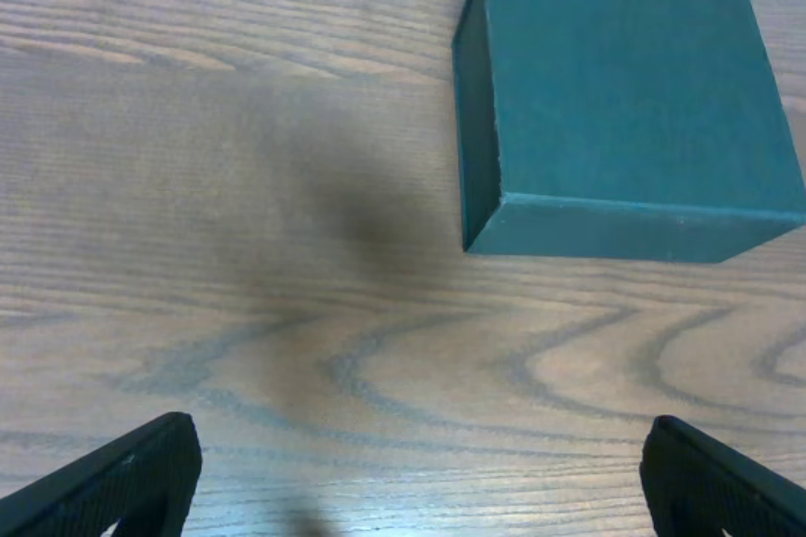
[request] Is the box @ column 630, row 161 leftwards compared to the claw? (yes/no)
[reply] no
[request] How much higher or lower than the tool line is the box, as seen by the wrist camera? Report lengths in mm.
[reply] up: 4 mm
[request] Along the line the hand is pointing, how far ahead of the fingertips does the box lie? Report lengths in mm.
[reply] approximately 209 mm
